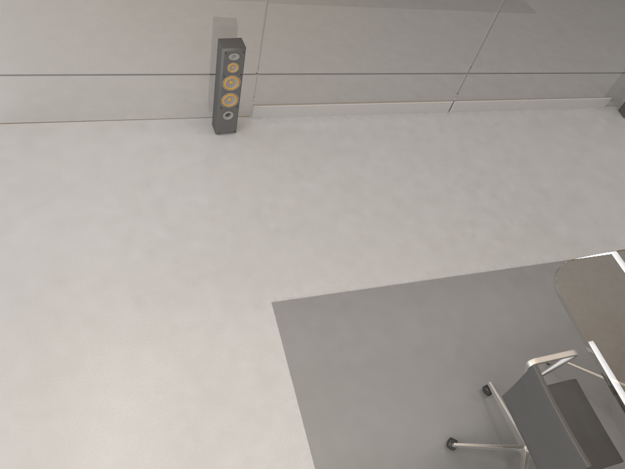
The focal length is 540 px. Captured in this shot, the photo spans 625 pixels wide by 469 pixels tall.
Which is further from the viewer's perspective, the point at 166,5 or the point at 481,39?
the point at 481,39

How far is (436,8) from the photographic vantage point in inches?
146

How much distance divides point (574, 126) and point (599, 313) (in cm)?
279

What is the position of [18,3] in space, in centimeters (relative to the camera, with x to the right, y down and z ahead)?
(-160, -126, 295)

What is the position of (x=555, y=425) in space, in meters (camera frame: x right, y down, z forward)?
(0.98, 0.77, 2.18)

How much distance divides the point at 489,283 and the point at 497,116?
6.03 feet

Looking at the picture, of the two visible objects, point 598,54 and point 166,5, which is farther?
point 598,54

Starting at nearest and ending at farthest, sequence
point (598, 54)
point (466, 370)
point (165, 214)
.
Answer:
point (466, 370)
point (165, 214)
point (598, 54)

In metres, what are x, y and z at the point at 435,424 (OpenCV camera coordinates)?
(0.65, 1.00, 2.87)

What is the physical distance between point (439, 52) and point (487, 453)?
2.78 meters

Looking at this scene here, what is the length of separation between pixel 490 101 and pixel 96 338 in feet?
11.9

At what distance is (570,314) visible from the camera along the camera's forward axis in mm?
2579

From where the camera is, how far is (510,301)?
3473 mm

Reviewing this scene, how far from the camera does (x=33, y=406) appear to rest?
2530 mm

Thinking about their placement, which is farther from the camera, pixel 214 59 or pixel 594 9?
pixel 594 9

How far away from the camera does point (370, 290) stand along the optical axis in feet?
10.8

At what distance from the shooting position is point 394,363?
304cm

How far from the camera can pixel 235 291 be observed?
10.2 ft

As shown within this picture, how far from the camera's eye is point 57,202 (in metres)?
3.25

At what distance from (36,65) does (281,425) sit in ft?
8.37

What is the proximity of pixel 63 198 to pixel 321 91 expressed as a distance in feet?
6.37

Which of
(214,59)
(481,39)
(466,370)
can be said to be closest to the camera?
(466,370)

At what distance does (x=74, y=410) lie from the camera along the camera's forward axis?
8.37ft
